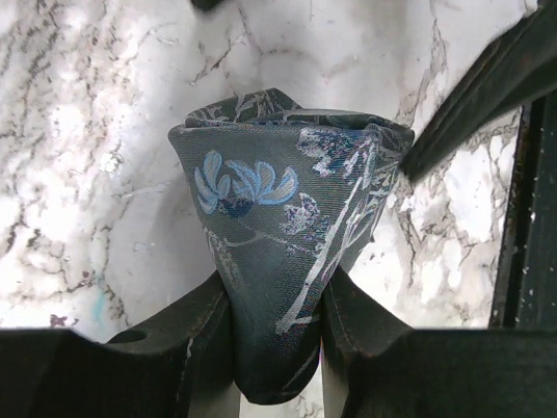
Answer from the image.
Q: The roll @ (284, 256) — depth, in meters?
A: 0.096 m
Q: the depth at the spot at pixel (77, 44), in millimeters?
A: 165 mm
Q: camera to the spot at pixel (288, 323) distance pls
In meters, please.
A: 0.098 m
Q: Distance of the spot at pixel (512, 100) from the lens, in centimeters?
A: 11.3 cm
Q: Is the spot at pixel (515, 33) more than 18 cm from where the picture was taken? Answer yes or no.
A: no
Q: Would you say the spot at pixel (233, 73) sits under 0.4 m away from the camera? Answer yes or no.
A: yes
